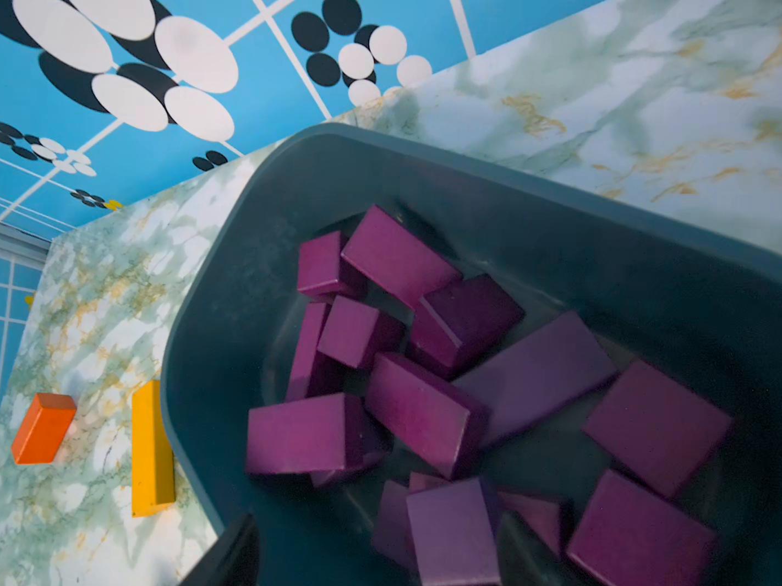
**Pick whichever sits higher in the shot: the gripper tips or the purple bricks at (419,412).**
the purple bricks at (419,412)

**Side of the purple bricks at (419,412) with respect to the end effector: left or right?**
right

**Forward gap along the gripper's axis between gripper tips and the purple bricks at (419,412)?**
around 5.9 cm

